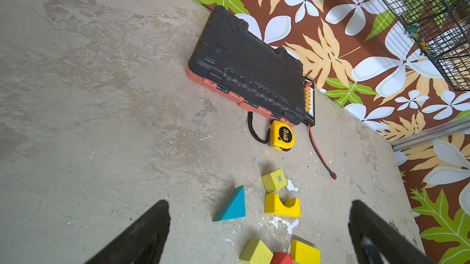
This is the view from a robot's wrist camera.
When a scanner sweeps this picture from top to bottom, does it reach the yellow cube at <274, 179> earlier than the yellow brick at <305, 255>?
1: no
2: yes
2
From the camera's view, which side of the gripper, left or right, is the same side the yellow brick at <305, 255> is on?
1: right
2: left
1
